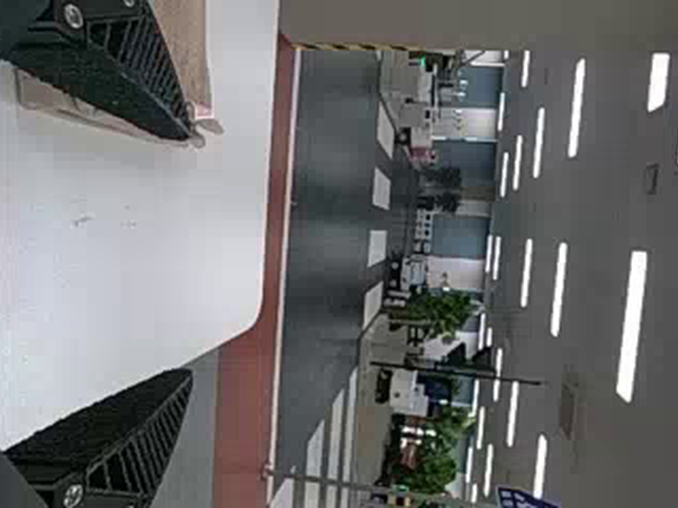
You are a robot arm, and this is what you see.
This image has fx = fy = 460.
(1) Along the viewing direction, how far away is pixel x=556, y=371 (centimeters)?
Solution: 594.4 centimeters
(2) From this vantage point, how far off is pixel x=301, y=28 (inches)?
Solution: 104.5 inches
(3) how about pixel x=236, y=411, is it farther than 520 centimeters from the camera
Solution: no
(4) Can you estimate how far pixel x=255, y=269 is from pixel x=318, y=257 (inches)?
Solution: 138.0 inches
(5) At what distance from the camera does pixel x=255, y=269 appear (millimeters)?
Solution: 606 millimeters
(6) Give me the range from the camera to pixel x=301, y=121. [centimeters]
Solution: 337.9 centimeters
